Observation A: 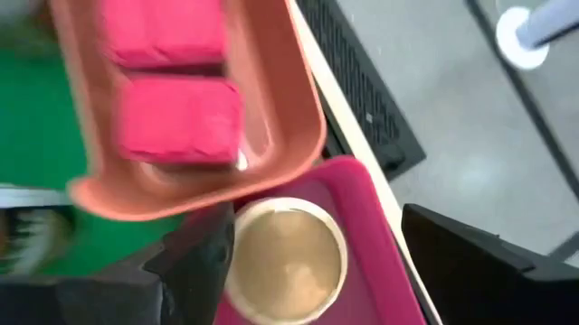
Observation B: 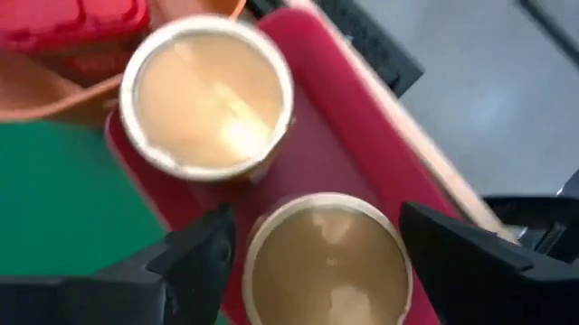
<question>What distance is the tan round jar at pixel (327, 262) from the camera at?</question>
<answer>95 millimeters</answer>
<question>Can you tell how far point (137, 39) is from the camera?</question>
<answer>142 millimeters</answer>
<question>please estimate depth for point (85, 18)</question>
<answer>126 millimeters</answer>
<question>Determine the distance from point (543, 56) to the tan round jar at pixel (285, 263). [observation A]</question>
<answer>1822 millimeters</answer>
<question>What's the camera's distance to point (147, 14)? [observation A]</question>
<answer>159 millimeters</answer>
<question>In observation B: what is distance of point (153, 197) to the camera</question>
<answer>139 millimeters</answer>
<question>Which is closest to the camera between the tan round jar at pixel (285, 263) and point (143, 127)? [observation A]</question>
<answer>The tan round jar at pixel (285, 263)</answer>
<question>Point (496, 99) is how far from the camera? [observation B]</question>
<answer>1126 millimeters</answer>
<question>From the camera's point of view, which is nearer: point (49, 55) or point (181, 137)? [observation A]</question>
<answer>Point (181, 137)</answer>
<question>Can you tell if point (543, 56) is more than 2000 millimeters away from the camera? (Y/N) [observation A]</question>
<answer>N</answer>
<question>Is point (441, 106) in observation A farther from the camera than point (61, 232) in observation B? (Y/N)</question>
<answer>Y</answer>
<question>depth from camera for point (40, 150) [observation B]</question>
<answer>193 millimeters</answer>
